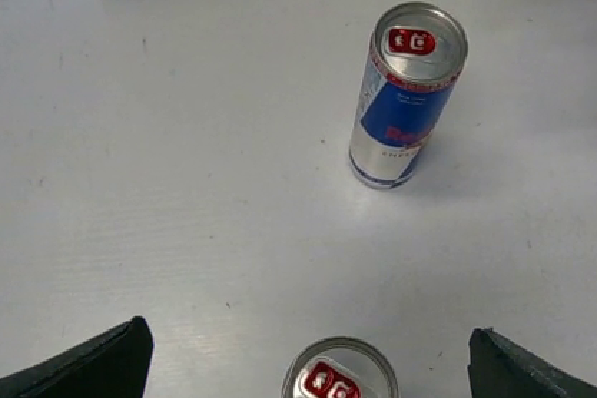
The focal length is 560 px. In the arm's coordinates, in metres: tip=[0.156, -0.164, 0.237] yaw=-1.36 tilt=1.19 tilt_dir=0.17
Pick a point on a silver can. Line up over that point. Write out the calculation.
Silver can: at (340, 391)
Where the gripper would land: (293, 380)
Offset right in the picture ≈ 0.021 m
Offset up in the picture ≈ -0.004 m
Picture right, in the arm's axes = (cos(yaw), sin(yaw)) = (cos(-1.36), sin(-1.36)) = (0.209, -0.978)
Picture up, in the arm's axes = (-sin(yaw), cos(yaw)) = (0.978, 0.209)
Move = offset right × picture right + offset up × picture up = 0.021 × (0.209, -0.978) + (-0.004) × (0.978, 0.209) = (0.000, -0.021) m
Target = tip + move = (0.156, -0.164) + (0.000, -0.021) = (0.156, -0.185) m
Distance to move = √(0.000² + (-0.021)²) = 0.021 m
Lined up to begin with (within 0.02 m)? 0.021 ≥ 0.02, so no
